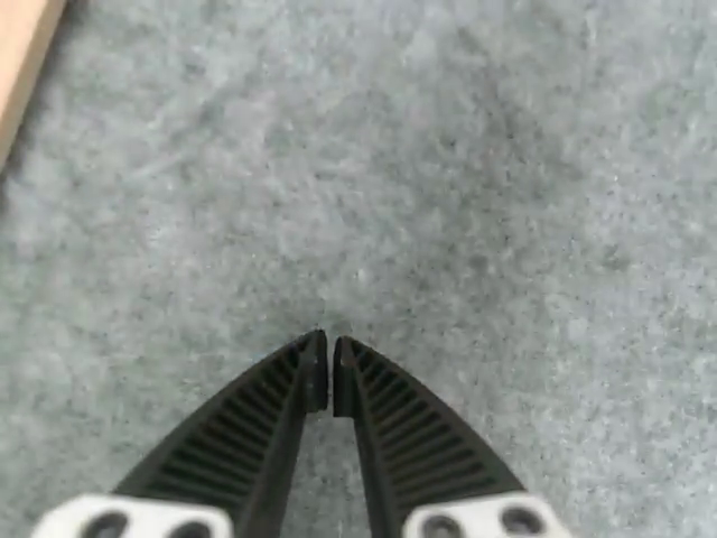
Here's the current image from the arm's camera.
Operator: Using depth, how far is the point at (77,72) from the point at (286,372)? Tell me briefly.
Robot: The 3D distance between the point at (77,72) and the point at (286,372) comes to 0.087 m.
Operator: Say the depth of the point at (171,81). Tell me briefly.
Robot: The estimated depth of the point at (171,81) from the camera is 0.126 m.
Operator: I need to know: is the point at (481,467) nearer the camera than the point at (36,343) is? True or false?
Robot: True
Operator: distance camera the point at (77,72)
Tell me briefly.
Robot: Looking through the camera, the point at (77,72) is about 0.122 m away.
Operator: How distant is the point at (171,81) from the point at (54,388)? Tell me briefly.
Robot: The Euclidean distance from the point at (54,388) to the point at (171,81) measures 0.079 m.
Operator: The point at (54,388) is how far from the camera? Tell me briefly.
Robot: The estimated depth of the point at (54,388) from the camera is 0.120 m.
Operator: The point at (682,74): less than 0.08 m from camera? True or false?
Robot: False
